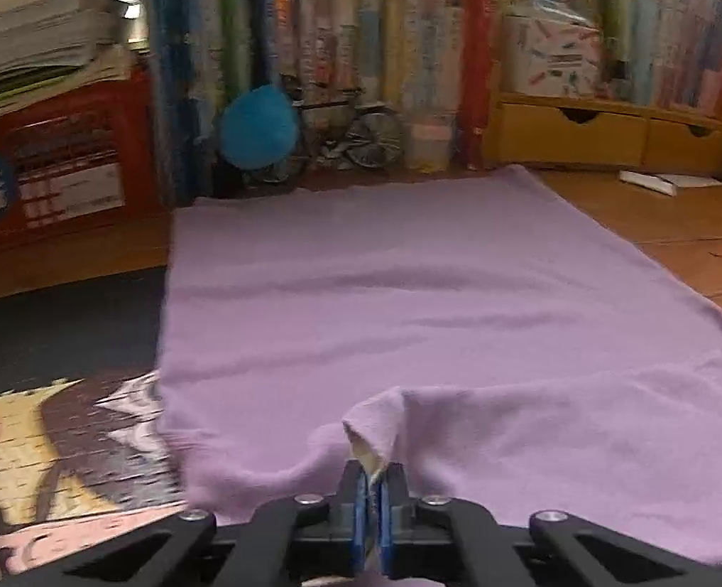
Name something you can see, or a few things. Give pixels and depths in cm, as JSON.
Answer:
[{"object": "cloth", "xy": [412, 315], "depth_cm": 30.3}]

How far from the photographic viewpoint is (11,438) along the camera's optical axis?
0.21m

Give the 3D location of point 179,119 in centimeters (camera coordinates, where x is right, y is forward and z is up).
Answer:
(-16.8, 45.8, 16.4)

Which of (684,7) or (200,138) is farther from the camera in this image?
(684,7)

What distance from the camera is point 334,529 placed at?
0.313 ft

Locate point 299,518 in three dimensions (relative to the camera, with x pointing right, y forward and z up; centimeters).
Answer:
(-1.2, 9.4, -4.2)

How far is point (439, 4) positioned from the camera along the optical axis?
51.9 cm

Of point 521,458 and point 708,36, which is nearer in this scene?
point 521,458

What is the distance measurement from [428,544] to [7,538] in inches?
7.11

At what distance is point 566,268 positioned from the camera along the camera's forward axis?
0.36 m

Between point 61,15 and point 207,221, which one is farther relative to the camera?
point 207,221

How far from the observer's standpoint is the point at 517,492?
0.595 ft

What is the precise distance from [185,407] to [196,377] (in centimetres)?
2.1

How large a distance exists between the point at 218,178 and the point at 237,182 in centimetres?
1.9

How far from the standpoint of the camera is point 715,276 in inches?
15.05

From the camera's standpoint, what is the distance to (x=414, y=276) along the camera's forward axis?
340 millimetres

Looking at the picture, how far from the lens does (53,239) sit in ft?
1.40

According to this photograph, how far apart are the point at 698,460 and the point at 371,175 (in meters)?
0.42
